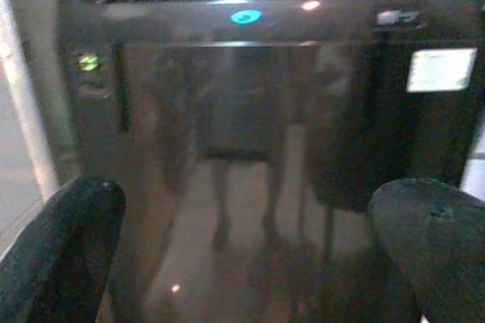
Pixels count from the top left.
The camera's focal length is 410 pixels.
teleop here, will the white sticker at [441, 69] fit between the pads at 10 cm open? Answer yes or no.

Yes.

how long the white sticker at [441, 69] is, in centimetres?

Looks like 6.6 cm.

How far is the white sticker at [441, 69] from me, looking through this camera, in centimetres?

Maybe 44.7 cm.

